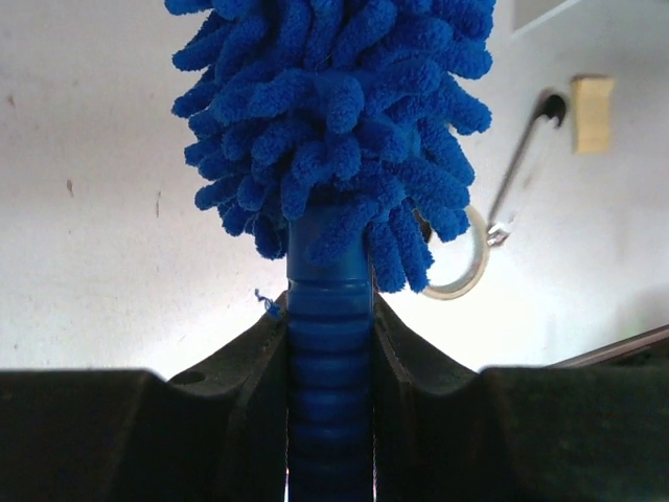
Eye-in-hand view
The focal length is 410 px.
Query: the depth at the point at (385, 258)? In metres, please.
Result: 0.110m
Query: Which has more distance from the camera: the point at (441, 197) or the point at (23, 168)?
Result: The point at (23, 168)
Query: I want to know how far the point at (310, 378) is from the camera. In metres, please.
Result: 0.110m
Query: Let me know the depth of the point at (453, 318). In metres, please.
Result: 0.390m
Query: need distance the point at (453, 318) to the point at (350, 52)
In metres, please.
Result: 0.331m
Query: So how far away from us is the point at (350, 52) in this picture? In metres, please.
Result: 0.098m
Query: distance camera the point at (421, 120)
In metres, please.
Result: 0.109m
